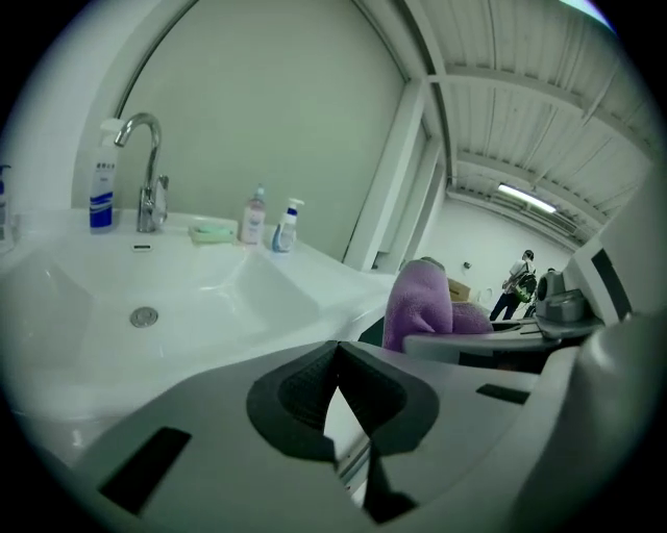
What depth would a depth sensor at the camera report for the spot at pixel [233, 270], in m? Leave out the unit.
0.396
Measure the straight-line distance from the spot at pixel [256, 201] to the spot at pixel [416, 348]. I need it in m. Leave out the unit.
0.507
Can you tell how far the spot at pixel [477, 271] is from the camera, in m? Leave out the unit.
2.965
